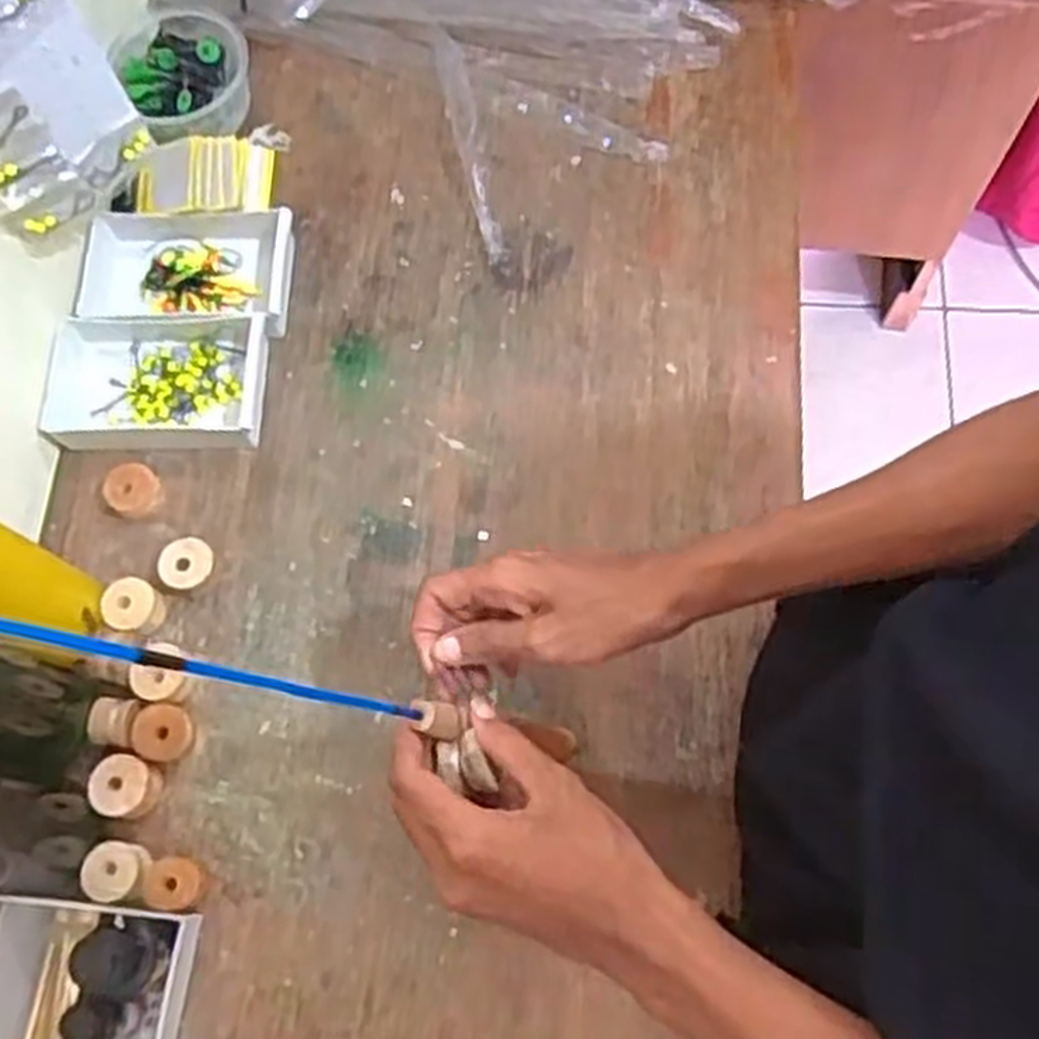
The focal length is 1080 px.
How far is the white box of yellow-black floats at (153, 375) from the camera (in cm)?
72.2
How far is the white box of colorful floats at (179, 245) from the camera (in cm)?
76.0
